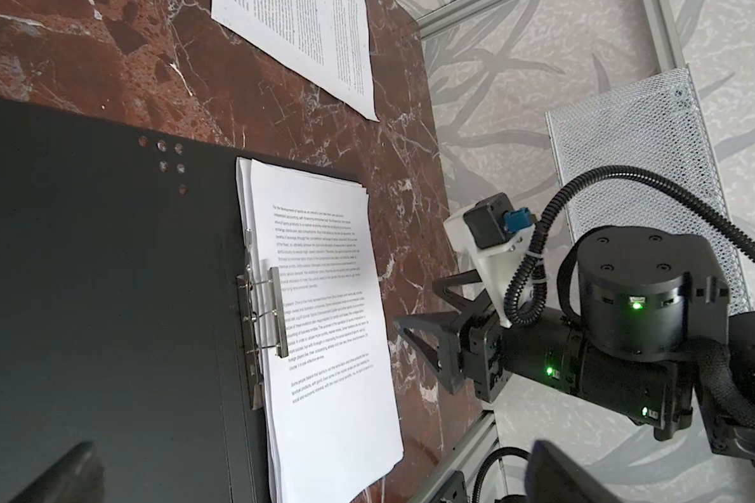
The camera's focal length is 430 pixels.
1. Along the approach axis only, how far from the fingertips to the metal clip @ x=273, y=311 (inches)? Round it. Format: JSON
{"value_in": 9}
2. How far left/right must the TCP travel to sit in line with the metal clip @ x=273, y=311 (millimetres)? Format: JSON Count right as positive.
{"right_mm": -30}
